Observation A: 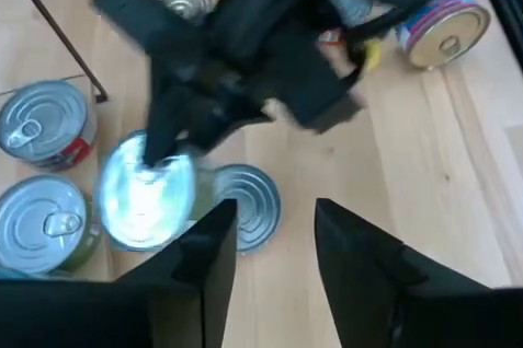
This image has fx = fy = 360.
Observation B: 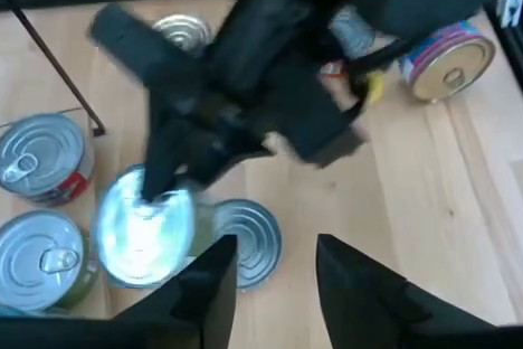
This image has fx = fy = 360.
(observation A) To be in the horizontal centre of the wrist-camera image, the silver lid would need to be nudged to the right.
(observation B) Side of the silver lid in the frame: left.
